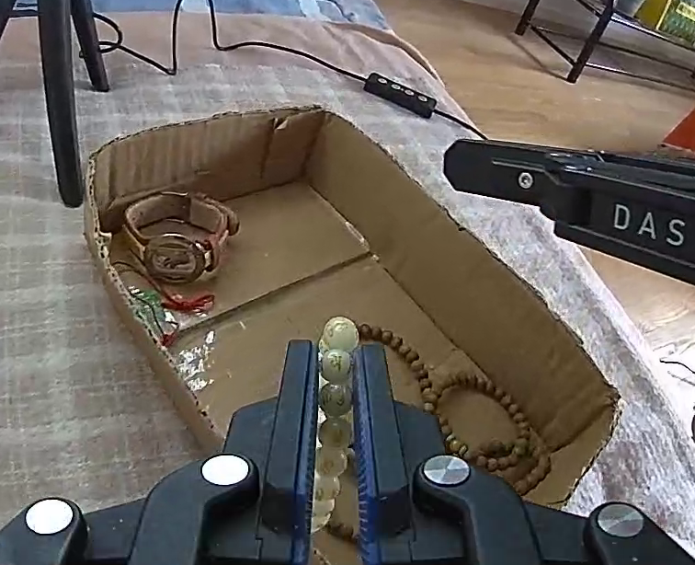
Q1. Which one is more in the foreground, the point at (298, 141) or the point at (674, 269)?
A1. It's the point at (674, 269).

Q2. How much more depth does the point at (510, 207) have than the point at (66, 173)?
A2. About 13.1cm.

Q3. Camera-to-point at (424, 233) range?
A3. Around 32.8cm.

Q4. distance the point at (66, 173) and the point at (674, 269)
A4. Close to 32.9cm.

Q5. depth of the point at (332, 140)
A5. Close to 35.7cm.

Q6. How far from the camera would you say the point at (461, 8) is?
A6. Depth: 182.7cm.

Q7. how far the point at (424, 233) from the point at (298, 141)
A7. approx 10.3cm

